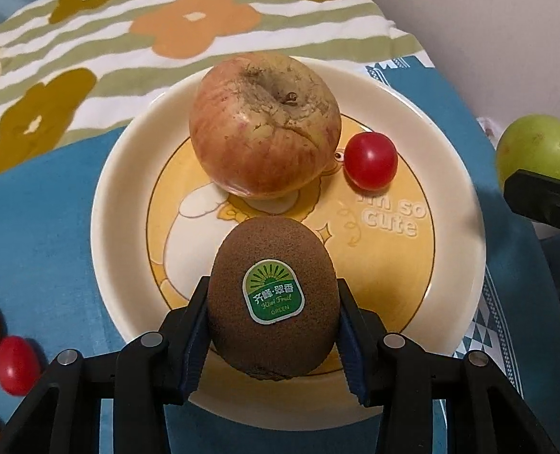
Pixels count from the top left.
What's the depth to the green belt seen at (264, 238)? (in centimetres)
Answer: I can't tell, because I don't see any green belt.
Can you tell how far the plate seen at (458, 185) is from the camera? (in centimetres)
Answer: Roughly 14.8 cm.
Has point (523, 209) got more than 6.6 cm of space between it and the camera?
Answer: yes
At which pixel can you see the wrinkled red-yellow apple, and how far away, in centimetres?
Answer: (265, 123), 10.3 cm
